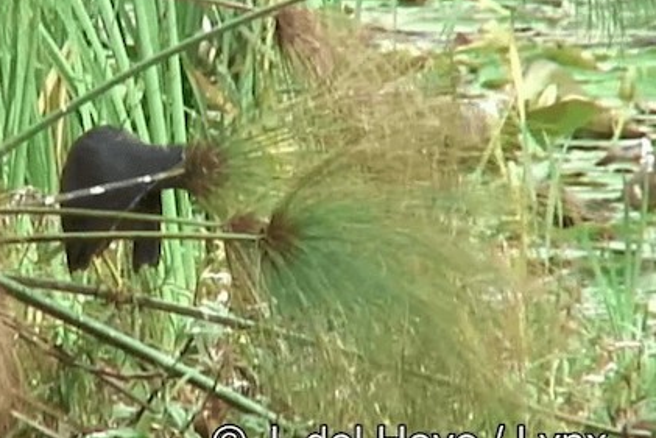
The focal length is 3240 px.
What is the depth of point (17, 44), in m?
4.87
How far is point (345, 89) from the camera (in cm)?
370.4
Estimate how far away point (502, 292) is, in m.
3.75
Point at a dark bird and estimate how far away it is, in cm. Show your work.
Pixel: (134, 198)
Edge pixels: (83, 268), (134, 136)
Apparent span = √((134 - 83)² + (268 - 136)²) = 142 px
Actual span ≈ 17.6 cm
Depth = focal length · actual span / apparent span = 3240 · 17.6 / 142 = 401.6 cm
